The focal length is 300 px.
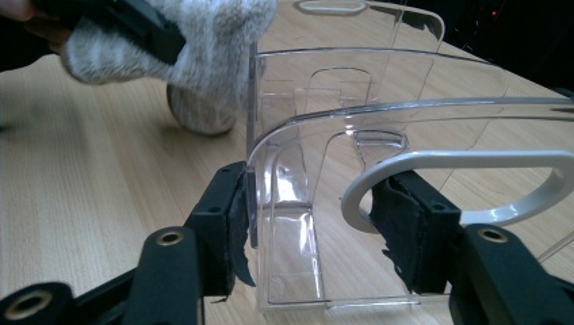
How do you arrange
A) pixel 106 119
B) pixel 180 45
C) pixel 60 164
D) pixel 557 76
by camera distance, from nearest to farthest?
pixel 180 45, pixel 60 164, pixel 106 119, pixel 557 76

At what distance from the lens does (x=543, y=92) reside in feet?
1.285

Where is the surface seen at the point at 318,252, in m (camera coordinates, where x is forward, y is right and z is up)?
(0.206, 0.023, -0.063)

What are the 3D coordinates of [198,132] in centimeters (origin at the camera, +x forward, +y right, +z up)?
(28.2, -8.4, 2.9)

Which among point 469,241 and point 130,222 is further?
point 130,222

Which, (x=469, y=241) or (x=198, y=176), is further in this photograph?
(x=198, y=176)

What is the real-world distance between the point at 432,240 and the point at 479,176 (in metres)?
0.248

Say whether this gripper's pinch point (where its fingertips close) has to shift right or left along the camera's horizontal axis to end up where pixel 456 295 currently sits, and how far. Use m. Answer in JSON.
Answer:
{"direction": "right", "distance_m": 0.032}

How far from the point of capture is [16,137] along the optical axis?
26.8 centimetres

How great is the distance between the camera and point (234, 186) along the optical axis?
84mm

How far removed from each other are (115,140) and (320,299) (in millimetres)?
229

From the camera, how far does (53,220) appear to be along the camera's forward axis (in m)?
0.211

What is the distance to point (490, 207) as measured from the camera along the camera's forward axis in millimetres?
247

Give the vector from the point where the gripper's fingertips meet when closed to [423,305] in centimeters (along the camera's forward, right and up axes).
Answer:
(7.4, 7.8, -8.5)

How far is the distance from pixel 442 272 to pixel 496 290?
2.3cm

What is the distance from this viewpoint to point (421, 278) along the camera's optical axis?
0.075m

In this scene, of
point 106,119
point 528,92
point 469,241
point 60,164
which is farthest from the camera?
point 528,92

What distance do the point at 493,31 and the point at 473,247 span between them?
7.016 ft

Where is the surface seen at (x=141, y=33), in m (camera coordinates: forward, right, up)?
(0.156, -0.077, 0.069)

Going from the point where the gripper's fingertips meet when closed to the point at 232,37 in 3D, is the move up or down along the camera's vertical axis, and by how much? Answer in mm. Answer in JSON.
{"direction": "up", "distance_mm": 80}

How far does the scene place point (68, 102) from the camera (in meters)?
0.310

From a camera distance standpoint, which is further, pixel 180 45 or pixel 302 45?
pixel 302 45

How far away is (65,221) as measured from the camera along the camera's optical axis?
21.1 cm

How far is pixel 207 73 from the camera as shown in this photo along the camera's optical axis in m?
0.176

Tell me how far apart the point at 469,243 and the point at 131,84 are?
370mm

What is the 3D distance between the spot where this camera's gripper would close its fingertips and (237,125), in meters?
0.203

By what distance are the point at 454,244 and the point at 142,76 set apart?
0.581ft
